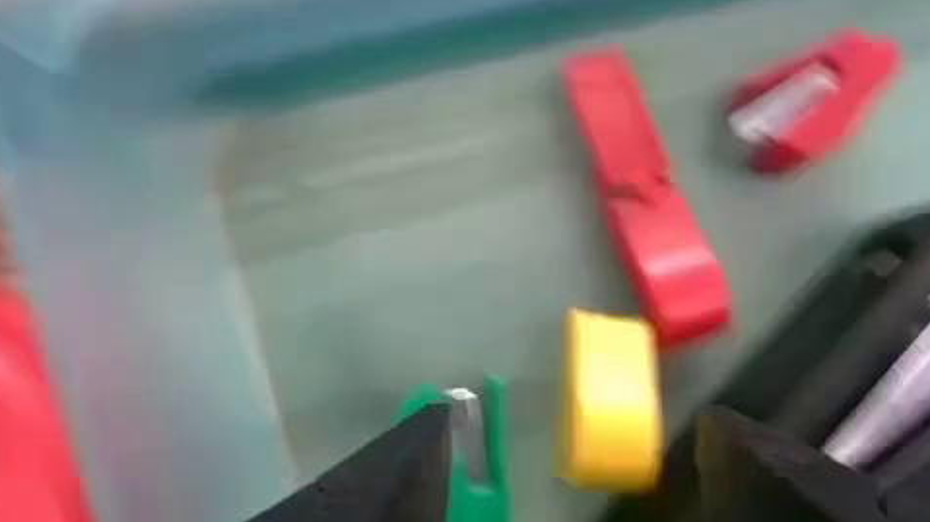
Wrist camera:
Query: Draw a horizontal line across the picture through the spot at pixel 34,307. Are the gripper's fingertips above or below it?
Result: below
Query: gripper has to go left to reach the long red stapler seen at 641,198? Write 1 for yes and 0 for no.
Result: 0
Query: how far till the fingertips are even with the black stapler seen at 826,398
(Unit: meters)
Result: 0.021 m
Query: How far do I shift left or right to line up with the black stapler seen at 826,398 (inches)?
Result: right 2.1 in
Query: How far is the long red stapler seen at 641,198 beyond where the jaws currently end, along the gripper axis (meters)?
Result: 0.055 m
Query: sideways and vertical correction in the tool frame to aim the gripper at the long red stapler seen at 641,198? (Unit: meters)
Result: right 0.019 m, then up 0.035 m
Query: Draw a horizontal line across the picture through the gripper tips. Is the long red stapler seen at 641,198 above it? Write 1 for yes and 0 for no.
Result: 1
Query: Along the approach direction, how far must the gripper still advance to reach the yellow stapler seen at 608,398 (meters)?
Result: 0.021 m
